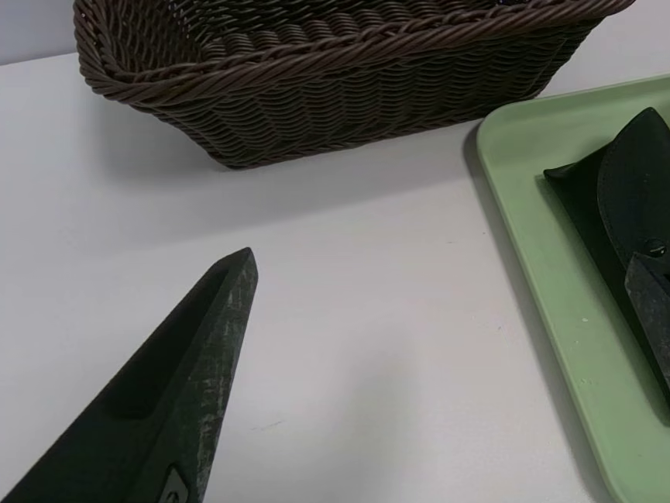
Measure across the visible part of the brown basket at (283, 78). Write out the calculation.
Physical span: about 26.5 cm
Edges: (88, 84), (546, 84)
Apparent span = 546 - 88 = 458 px
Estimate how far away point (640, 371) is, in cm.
25.3
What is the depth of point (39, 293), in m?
0.296
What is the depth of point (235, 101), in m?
0.260
